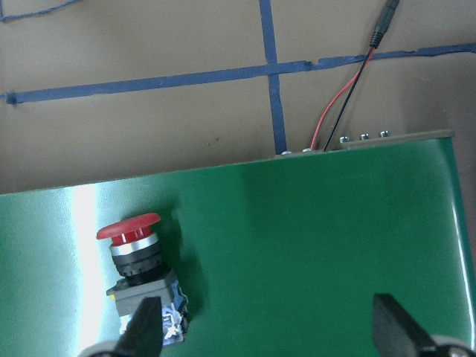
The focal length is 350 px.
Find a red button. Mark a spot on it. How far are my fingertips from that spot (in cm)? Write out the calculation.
Where the fingertips would meet: pixel (264, 303), depth ≈ 16.0 cm
Red button: pixel (131, 230), depth ≈ 21.8 cm
Forward = object depth − fingertip depth = 21.8 − 16.0 = 5.8 cm
Right of the fingertips ≈ -8.0 cm
Down from the fingertips ≈ -2.5 cm
Distance = √(forward² + right² + down²) = √(5.8² + (-8.0)² + (-2.5)²) = 10.2 cm
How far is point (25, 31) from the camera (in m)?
0.315
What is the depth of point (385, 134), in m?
0.304
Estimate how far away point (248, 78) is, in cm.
31.0
